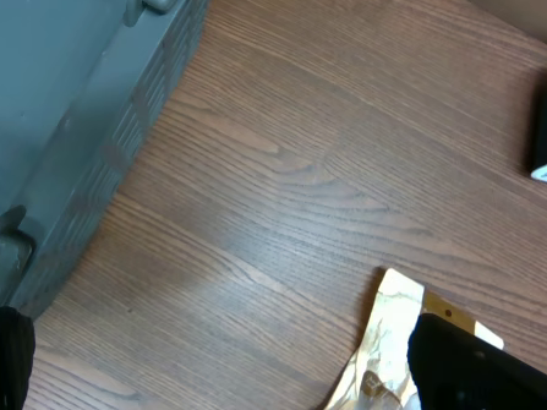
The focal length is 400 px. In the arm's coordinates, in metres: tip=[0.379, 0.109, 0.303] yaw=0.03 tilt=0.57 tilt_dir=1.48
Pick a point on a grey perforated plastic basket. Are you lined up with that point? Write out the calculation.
Grey perforated plastic basket: at (3, 69)
Going straight down, the gripper lands at: (192, 256)
Error right in the picture ≈ -0.192 m
Error up in the picture ≈ 0.183 m
Picture right, in the arm's axes = (cos(yaw), sin(yaw)) = (cos(0.03), sin(0.03)) = (1.000, 0.030)
Picture up, in the arm's axes = (-sin(yaw), cos(yaw)) = (-0.030, 1.000)
Move = error right * picture right + error up * picture up = -0.192 * (1.000, 0.030) + 0.183 * (-0.030, 1.000) = (-0.197, 0.177) m
Goal = tip + move = (0.379, 0.109) + (-0.197, 0.177) = (0.182, 0.286) m
Length of the move = sqrt((-0.197)^2 + 0.177^2) = 0.265 m
Lined up (within 0.02 m)? 0.265 >= 0.02, so no
